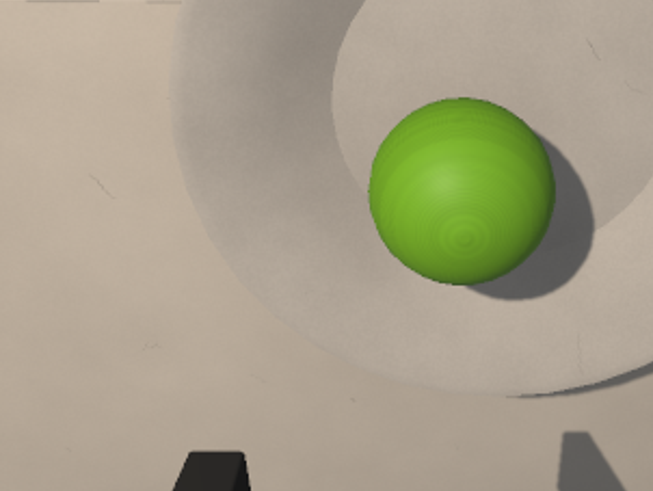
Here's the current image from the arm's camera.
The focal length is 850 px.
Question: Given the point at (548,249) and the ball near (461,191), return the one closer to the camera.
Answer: the ball near (461,191)

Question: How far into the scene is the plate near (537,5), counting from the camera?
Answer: about 17.8 centimetres

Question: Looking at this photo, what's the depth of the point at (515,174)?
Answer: about 16.2 centimetres

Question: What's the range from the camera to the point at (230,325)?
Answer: about 23.6 centimetres

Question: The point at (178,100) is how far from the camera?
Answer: about 18.2 centimetres

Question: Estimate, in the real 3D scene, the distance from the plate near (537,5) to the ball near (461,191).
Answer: about 4.9 centimetres

